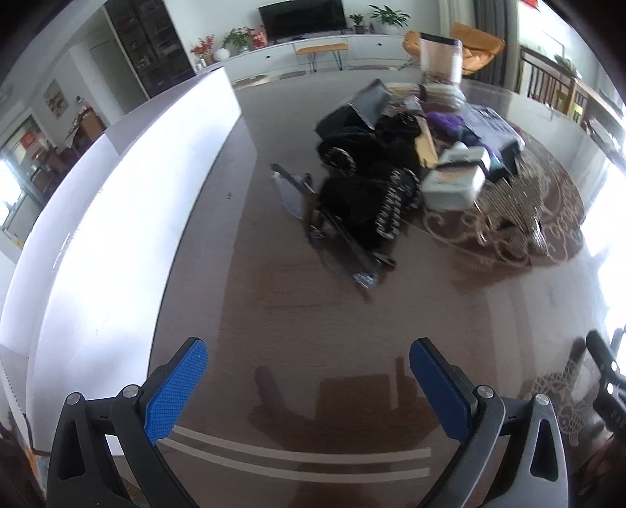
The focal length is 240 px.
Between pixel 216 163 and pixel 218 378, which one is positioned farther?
pixel 216 163

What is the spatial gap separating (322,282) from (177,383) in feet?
0.350

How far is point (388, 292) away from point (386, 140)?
12.6 centimetres

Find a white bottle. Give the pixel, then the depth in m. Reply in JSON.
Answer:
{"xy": [454, 184], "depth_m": 0.138}

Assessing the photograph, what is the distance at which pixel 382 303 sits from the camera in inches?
5.59

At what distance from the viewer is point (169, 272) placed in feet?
0.621

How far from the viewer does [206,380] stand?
0.451ft

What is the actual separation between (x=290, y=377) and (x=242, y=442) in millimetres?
53

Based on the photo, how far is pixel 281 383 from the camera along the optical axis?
0.129m

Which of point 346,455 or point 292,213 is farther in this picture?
point 292,213

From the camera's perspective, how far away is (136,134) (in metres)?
0.292

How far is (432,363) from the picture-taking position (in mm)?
83

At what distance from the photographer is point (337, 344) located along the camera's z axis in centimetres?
13.5

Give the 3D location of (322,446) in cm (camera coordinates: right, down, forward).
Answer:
(0.8, 9.8, 10.7)

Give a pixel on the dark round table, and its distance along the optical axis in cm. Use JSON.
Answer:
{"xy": [274, 313], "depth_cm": 15.2}

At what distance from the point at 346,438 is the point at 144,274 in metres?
0.177

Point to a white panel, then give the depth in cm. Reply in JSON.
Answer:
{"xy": [117, 203], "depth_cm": 12.0}

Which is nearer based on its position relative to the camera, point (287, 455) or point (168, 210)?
point (287, 455)

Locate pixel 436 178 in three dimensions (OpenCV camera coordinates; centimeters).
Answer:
(9.8, -6.9, 15.5)

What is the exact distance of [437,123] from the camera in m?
0.208
